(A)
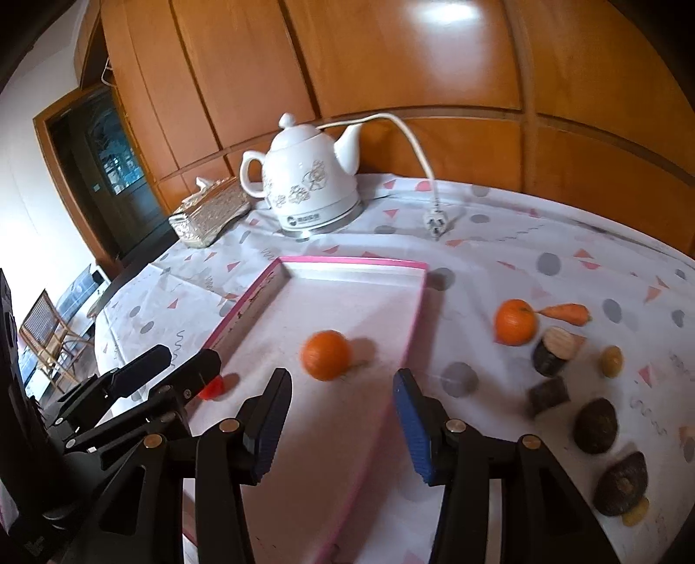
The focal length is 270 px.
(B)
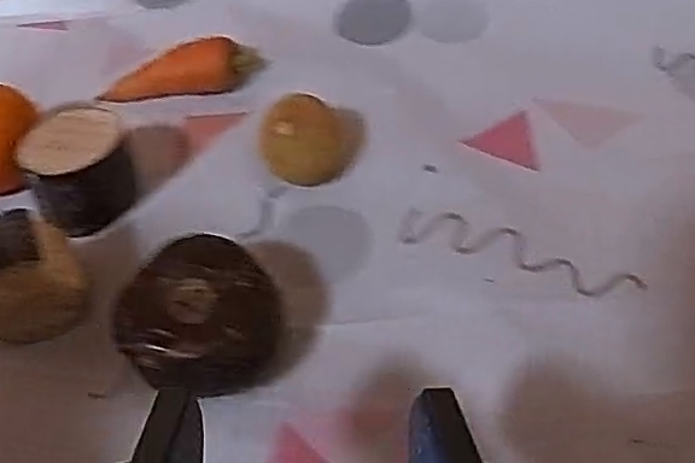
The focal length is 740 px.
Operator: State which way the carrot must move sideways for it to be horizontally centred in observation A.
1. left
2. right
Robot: 1
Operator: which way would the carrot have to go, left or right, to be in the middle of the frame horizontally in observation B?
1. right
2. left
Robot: 1
